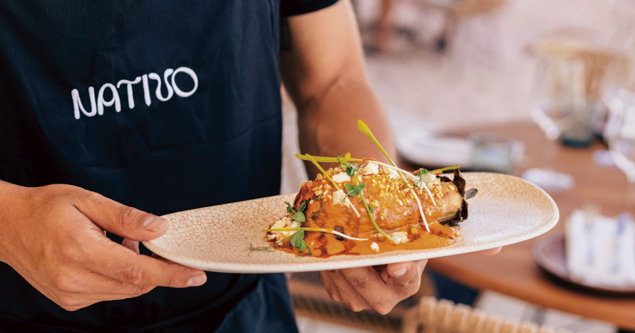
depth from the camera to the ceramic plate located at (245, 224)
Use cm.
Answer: 74.8 cm
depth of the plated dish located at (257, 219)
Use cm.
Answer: 75.7 cm
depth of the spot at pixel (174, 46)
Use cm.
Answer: 77.7 cm
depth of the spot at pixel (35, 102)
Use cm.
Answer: 72.6 cm
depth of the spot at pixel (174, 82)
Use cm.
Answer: 77.8 cm
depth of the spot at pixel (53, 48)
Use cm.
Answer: 73.0 cm
